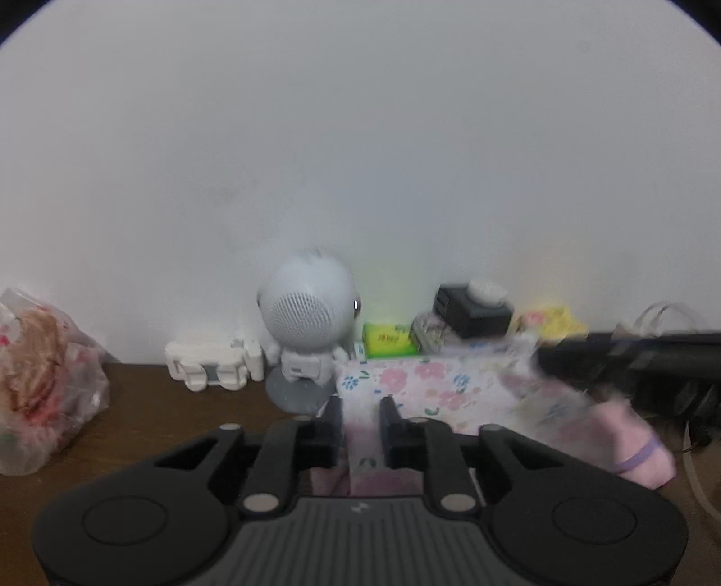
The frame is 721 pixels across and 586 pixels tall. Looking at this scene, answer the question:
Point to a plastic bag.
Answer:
(45, 383)

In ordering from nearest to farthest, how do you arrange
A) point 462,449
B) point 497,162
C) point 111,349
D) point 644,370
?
point 462,449, point 644,370, point 497,162, point 111,349

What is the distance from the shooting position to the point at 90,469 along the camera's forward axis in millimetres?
190

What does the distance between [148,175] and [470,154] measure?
279mm

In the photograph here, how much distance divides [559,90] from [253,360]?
0.40 meters

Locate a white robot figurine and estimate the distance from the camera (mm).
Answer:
[309, 325], 236 mm

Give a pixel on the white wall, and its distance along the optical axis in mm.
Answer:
(360, 135), 235 mm

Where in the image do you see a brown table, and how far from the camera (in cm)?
[149, 405], 26.3 cm

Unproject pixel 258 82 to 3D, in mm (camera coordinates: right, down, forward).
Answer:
(-80, -192, 202)

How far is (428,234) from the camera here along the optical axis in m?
0.29

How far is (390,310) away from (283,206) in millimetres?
138

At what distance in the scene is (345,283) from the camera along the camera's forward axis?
25.9 centimetres

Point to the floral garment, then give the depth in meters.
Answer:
(428, 383), 0.173 meters

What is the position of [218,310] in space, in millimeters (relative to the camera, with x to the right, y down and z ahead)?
(-134, -17, 295)

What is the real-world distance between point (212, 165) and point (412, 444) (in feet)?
0.83

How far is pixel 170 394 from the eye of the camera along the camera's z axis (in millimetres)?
279

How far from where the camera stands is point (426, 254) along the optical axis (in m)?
0.29

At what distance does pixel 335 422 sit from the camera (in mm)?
113

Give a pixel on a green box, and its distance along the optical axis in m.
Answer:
[389,338], 0.312 m

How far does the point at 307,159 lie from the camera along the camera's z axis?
24.1cm

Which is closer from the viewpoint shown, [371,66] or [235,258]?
[371,66]

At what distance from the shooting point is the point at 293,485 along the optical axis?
68 millimetres

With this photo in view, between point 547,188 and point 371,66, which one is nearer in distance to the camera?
point 371,66
